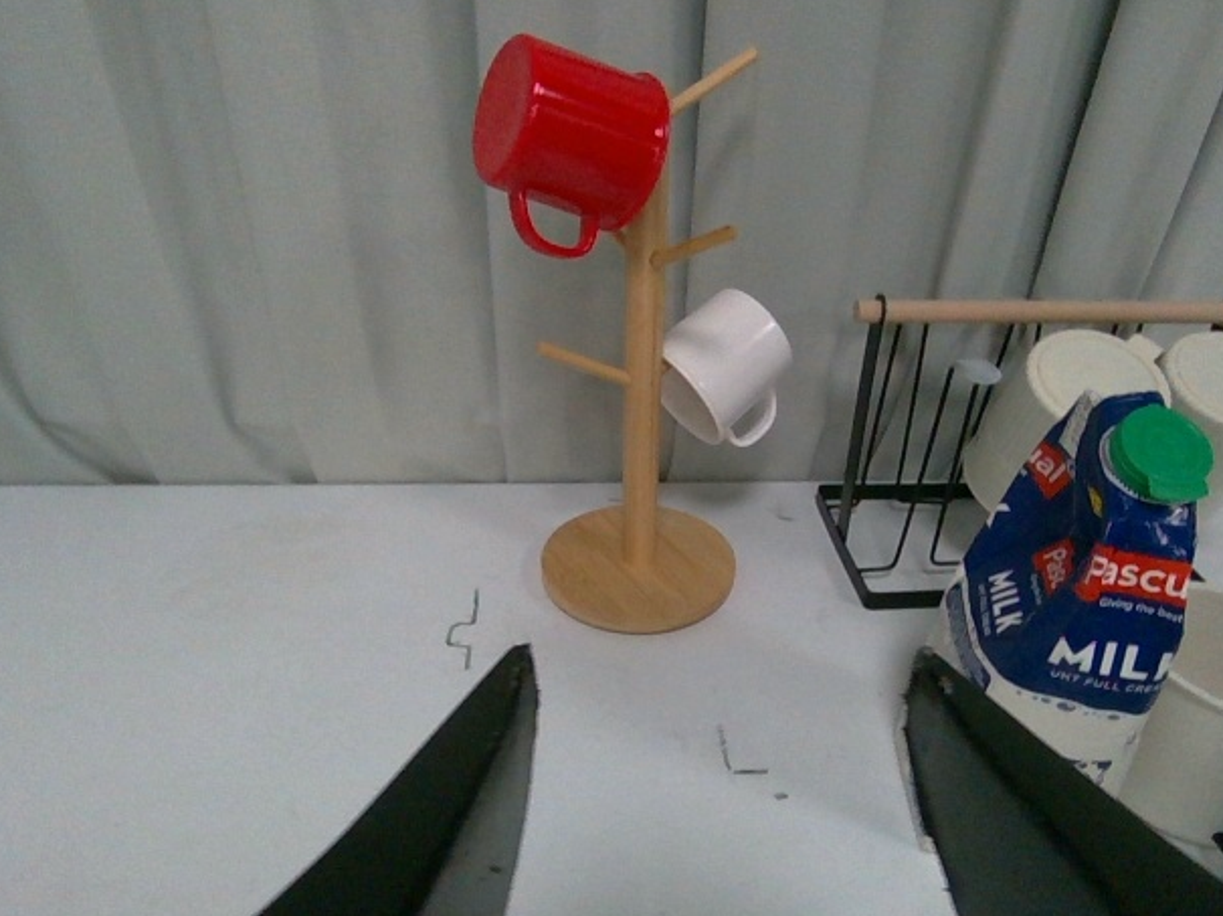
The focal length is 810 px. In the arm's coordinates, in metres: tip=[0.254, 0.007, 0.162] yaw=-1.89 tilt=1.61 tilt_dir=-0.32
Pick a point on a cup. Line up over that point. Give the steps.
Cup: at (1219, 722)
Where the gripper would land: below the picture
Offset right in the picture ~ 0.236 m
Offset up in the picture ~ 0.160 m
Picture right, in the arm's axes = (cos(yaw), sin(yaw)) = (cos(-1.89), sin(-1.89)) = (-0.314, -0.949)
Picture up, in the arm's axes = (-sin(yaw), cos(yaw)) = (0.949, -0.314)
Move = offset right * picture right + offset up * picture up = 0.236 * (-0.314, -0.949) + 0.160 * (0.949, -0.314) = (0.078, -0.274) m
New position = tip + move = (0.254, 0.007) + (0.078, -0.274) = (0.332, -0.267) m
Length of the move = sqrt(0.078**2 + (-0.274)**2) = 0.285 m
Lined up already (within 0.02 m)? 0.285 >= 0.02, so no
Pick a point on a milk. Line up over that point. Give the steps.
Milk: at (1088, 603)
Where the gripper would land: below the picture
Offset right in the picture ~ 0.146 m
Offset up in the picture ~ 0.136 m
Picture right, in the arm's axes = (cos(yaw), sin(yaw)) = (cos(-1.89), sin(-1.89)) = (-0.314, -0.949)
Picture up, in the arm's axes = (-sin(yaw), cos(yaw)) = (0.949, -0.314)
Move = offset right * picture right + offset up * picture up = 0.146 * (-0.314, -0.949) + 0.136 * (0.949, -0.314) = (0.083, -0.181) m
New position = tip + move = (0.254, 0.007) + (0.083, -0.181) = (0.337, -0.174) m
Length of the move = sqrt(0.083**2 + (-0.181)**2) = 0.199 m
Lined up already (within 0.02 m)? 0.199 >= 0.02, so no
